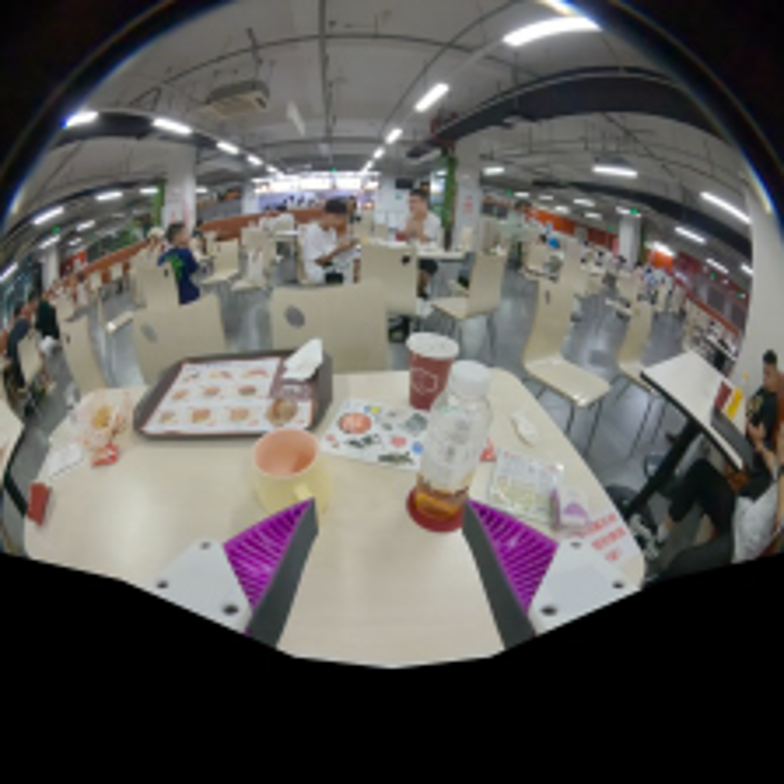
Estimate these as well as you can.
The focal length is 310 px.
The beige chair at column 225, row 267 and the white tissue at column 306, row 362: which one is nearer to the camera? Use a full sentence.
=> When the beige chair at column 225, row 267 and the white tissue at column 306, row 362 are compared by distance to the camera, the closer is the white tissue.
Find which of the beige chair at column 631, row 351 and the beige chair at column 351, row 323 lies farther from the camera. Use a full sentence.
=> Of the beige chair at column 631, row 351 and the beige chair at column 351, row 323, the one with the larger depth is the beige chair at column 631, row 351.
